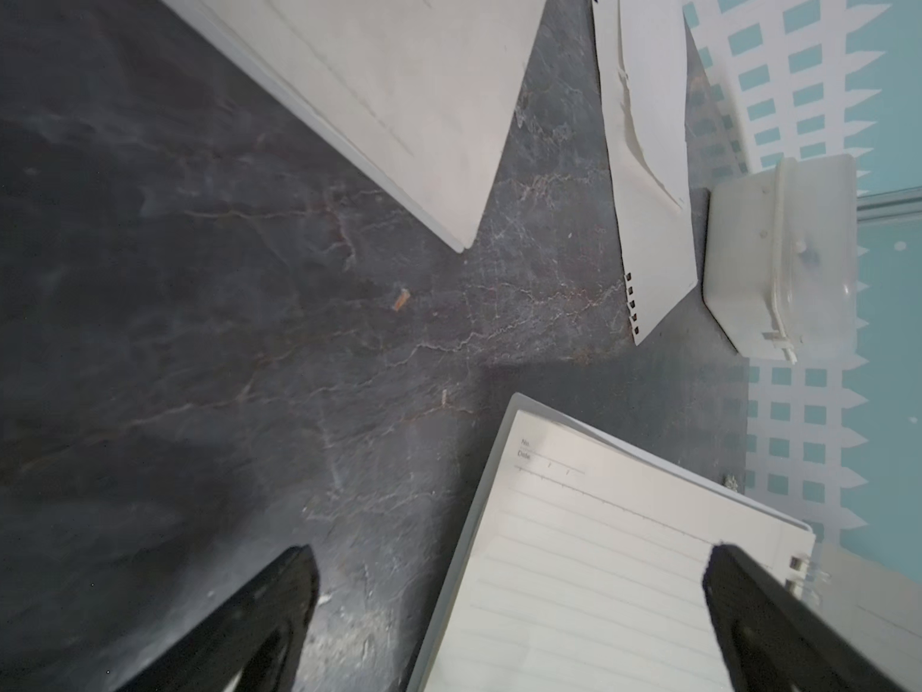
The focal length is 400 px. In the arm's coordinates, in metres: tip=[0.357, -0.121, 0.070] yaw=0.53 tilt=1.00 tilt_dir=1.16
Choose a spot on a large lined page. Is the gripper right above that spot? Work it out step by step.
Large lined page: pixel (580, 629)
Going straight down, the gripper lands at: (369, 517)
Offset right in the image ≈ 0.074 m
Offset up in the image ≈ -0.052 m
Image right, in the arm's axes = (cos(yaw), sin(yaw)) = (cos(0.53), sin(0.53)) = (0.863, 0.506)
Image up, in the arm's axes = (-sin(yaw), cos(yaw)) = (-0.506, 0.863)
Move = offset right * image right + offset up * image up = 0.074 * (0.863, 0.506) + (-0.052) * (-0.506, 0.863) = (0.090, -0.007) m
Goal = tip + move = (0.357, -0.121) + (0.090, -0.007) = (0.447, -0.128) m
Length of the move = sqrt(0.090^2 + (-0.007)^2) = 0.090 m
Lined up (within 0.02 m)? 0.090 >= 0.02, so no
